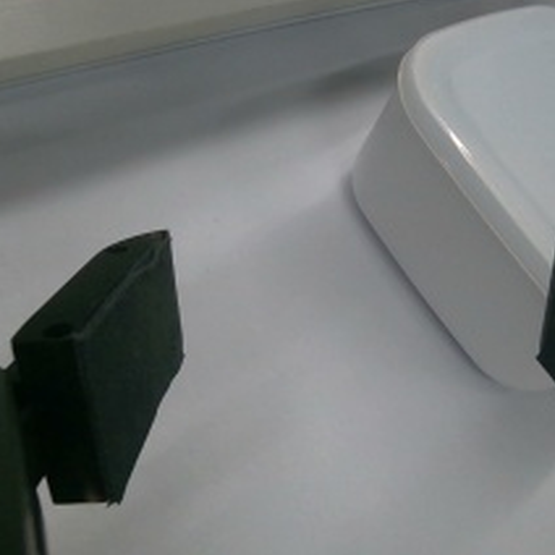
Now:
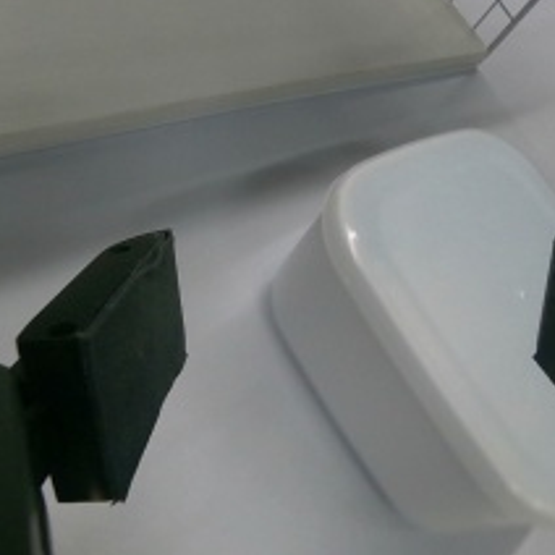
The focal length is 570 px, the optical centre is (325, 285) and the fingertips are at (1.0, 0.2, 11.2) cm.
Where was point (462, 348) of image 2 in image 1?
[543, 194]
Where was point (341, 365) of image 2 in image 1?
[423, 230]
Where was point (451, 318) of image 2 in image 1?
[530, 167]
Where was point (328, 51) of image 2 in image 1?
out of view
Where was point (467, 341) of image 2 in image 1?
[547, 189]
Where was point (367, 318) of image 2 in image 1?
[447, 170]
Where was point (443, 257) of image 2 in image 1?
[518, 115]
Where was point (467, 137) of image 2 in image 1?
[536, 12]
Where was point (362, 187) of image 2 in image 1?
[436, 52]
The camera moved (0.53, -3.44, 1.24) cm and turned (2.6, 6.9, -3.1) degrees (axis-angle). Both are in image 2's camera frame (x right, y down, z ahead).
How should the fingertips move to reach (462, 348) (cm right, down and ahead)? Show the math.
Match in image 1: (543, 194)
Lens distortion: small
With the camera's turn undone = (543, 194) rotated by (-2.6, -6.9, 3.1) degrees = (470, 233)
Disparity in y = 233 - 348 = -115 px
Pixels from centre = 233 - 285 = -52 px
Depth = (focal length * move down - pixels from centre * move ahead) / disparity = (570 * (-3.44) - (-52) * 1.24) / (-115) = (-1960.8 - (-64.48)) / (-115) = -1896.32 / (-115) = 16.5 cm
Right of the camera = (x - centre x) * depth / focal length = (462 - 325) * 16.5 / 570 = 4.0 cm
Down from the camera = (y - centre y) * depth / focal length = (348 - 285) * 16.5 / 570 = 1.8 cm
Offset = (right, down, depth) - fingertips = (4.0, 1.8, 16.5) - (1.0, 0.2, 11.2) = (3.0, 1.6, 5.3) cm
Would the fingertips close on that exact spot? no
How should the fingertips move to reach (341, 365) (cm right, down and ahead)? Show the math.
Match in image 1: (423, 230)
Lens distortion: small
With the camera's turn undone = (423, 230) rotated by (-2.6, -6.9, 3.1) degrees = (355, 260)
Disparity in y = 260 - 365 = -105 px
Pixels from centre = 260 - 285 = -25 px
Depth = (focal length * move down - pixels from centre * move ahead) / disparity = (570 * (-3.44) - (-25) * 1.24) / (-105) = (-1960.8 - (-31)) / (-105) = -1929.8 / (-105) = 18.4 cm
Right of the camera = (x - centre x) * depth / focal length = (341 - 325) * 18.4 / 570 = 0.5 cm
Down from the camera = (y - centre y) * depth / focal length = (365 - 285) * 18.4 / 570 = 2.6 cm
Offset = (right, down, depth) - fingertips = (0.5, 2.6, 18.4) - (1.0, 0.2, 11.2) = (-0.5, 2.4, 7.2) cm
Would the fingertips close on that exact spot? no
